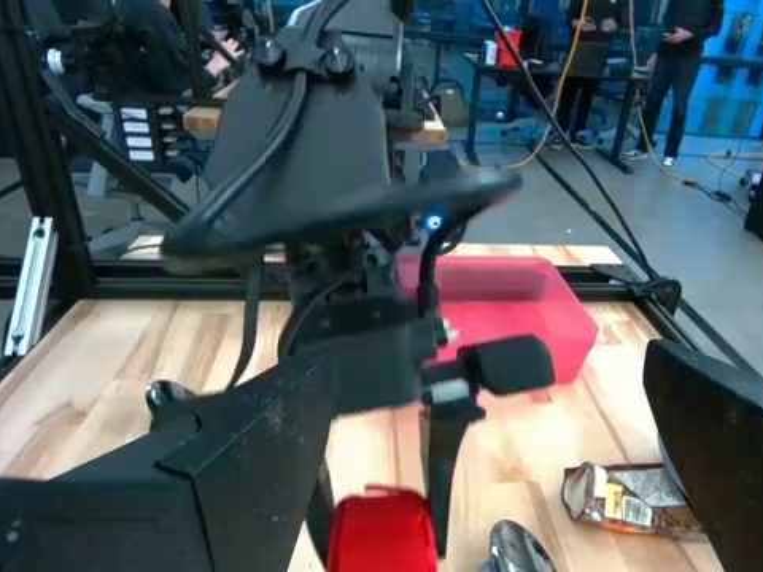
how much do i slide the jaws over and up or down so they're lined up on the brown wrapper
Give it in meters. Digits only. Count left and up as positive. -0.124, -0.247
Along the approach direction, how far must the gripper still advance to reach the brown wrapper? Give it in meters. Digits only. 0.226
